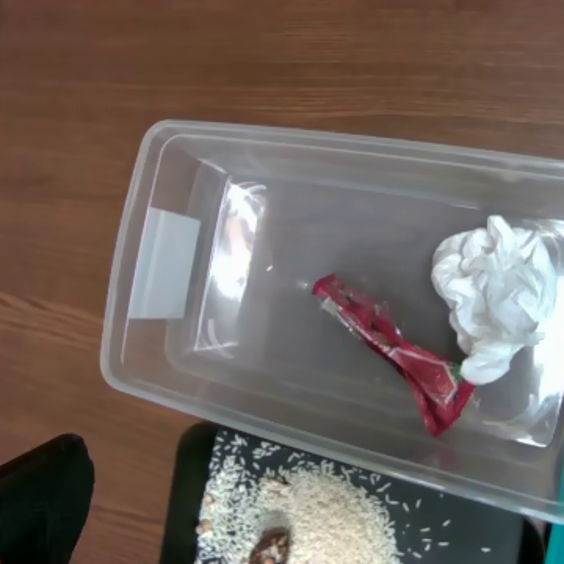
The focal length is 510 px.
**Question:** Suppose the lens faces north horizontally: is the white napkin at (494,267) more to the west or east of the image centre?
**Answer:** East

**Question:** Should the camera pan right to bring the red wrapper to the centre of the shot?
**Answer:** Yes

